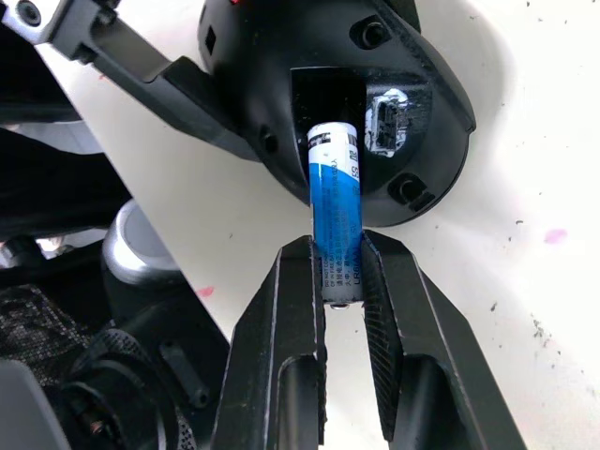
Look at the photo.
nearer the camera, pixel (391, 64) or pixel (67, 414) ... Pixel (391, 64).
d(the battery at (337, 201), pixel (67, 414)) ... 229 mm.
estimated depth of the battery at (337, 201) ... 95 mm.
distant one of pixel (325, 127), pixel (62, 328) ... Pixel (62, 328).
